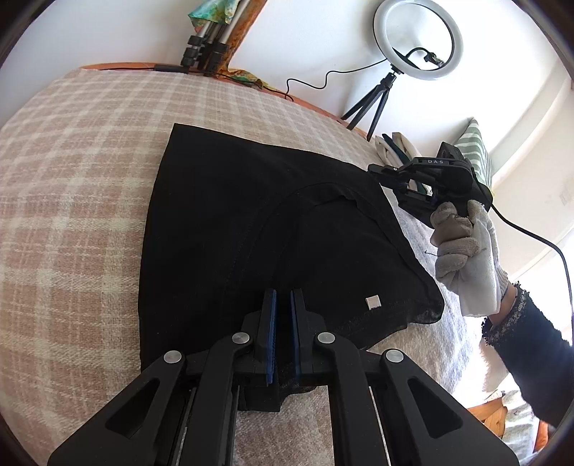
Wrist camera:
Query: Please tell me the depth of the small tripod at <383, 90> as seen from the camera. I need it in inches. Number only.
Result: 16.3
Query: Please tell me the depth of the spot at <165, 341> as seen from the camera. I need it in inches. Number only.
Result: 3.4
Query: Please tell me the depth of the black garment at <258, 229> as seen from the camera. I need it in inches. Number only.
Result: 5.5
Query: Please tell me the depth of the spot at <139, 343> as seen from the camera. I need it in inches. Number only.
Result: 3.2
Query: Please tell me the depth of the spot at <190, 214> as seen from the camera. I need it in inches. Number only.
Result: 5.0
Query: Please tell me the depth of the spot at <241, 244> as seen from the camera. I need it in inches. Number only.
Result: 5.1
